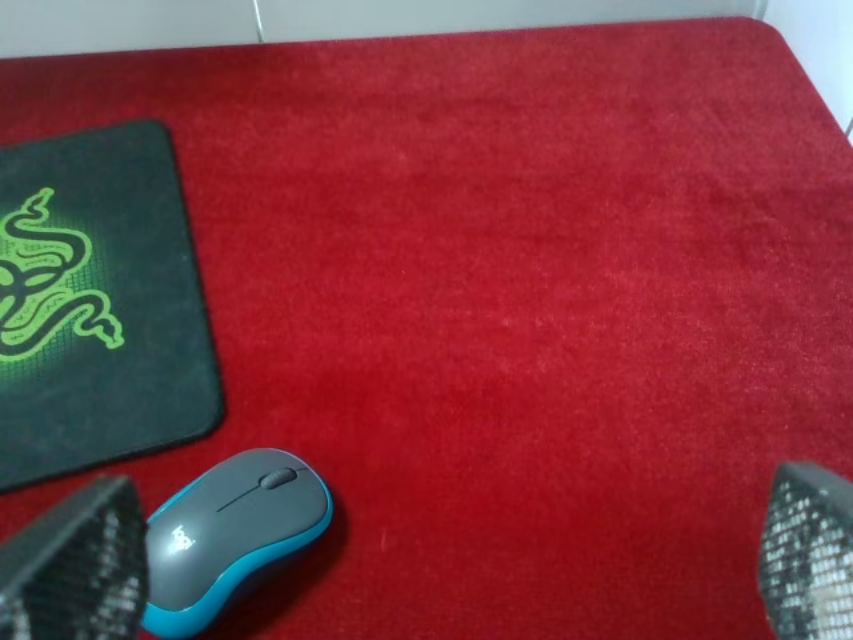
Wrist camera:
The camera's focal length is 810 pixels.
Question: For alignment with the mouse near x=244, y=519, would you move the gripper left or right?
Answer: left

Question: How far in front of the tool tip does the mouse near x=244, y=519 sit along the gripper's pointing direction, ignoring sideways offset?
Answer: ~194 millimeters

